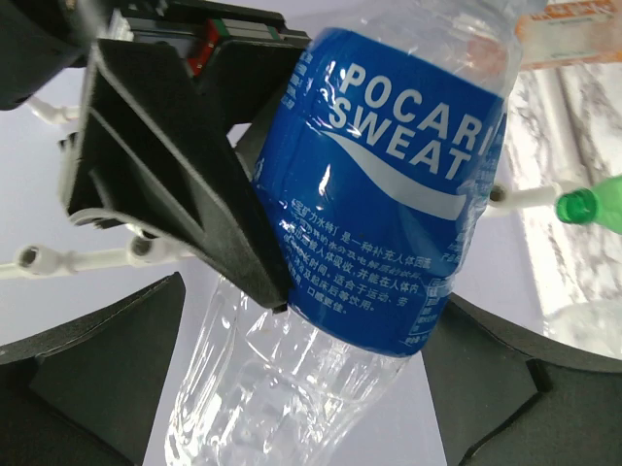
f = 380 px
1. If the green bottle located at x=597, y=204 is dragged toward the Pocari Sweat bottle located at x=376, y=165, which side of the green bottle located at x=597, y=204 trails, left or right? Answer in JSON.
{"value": "right"}
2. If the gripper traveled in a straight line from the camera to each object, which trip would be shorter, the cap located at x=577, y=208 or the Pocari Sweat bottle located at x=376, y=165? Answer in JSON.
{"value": "the Pocari Sweat bottle"}
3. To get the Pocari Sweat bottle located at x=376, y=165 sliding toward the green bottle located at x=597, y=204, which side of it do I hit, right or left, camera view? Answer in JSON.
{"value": "left"}
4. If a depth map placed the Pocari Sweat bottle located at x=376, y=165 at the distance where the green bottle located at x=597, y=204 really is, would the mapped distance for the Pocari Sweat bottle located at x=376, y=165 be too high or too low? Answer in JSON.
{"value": "too high"}
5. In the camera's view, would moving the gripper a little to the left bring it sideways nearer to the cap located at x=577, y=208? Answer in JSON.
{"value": "no"}
